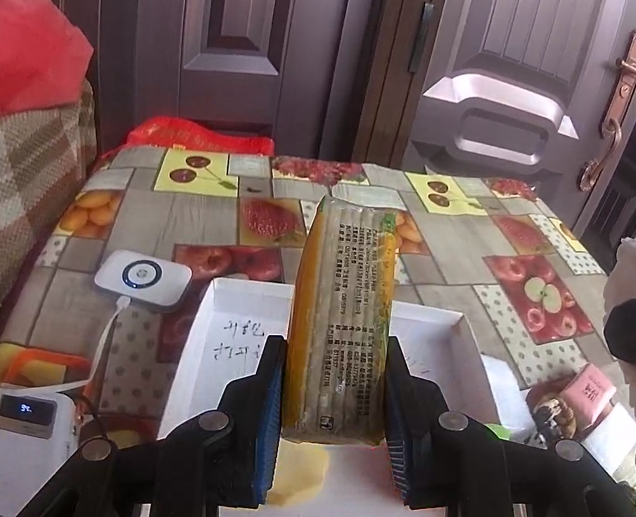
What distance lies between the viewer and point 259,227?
482 mm

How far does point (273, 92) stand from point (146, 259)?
21.99 inches

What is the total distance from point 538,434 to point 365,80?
656 millimetres

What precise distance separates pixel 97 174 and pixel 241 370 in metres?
0.39

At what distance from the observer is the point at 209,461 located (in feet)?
0.23

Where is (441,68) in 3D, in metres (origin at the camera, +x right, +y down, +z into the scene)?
(0.282, -0.441, 0.796)

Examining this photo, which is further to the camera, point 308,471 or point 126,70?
point 126,70

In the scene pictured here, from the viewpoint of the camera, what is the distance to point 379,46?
63.5 cm

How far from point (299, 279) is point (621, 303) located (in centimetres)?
10.0

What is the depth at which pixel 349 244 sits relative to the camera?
0.12m

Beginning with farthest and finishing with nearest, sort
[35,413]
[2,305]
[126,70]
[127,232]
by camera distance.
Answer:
1. [126,70]
2. [127,232]
3. [2,305]
4. [35,413]

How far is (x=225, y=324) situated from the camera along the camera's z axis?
355 mm

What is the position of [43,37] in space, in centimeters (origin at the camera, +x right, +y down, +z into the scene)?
(-36.0, -28.5, 35.2)

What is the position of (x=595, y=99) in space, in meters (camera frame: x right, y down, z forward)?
(0.777, -0.448, 0.829)

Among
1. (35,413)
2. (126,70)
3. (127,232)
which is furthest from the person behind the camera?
(126,70)

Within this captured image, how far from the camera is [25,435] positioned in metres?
0.19

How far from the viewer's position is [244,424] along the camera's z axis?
0.260 ft

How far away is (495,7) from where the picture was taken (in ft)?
2.26

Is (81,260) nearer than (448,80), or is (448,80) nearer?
(81,260)

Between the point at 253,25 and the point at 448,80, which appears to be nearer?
the point at 253,25

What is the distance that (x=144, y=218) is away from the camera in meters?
0.45

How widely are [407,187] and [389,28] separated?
30.0 cm

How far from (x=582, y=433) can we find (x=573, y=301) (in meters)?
0.23
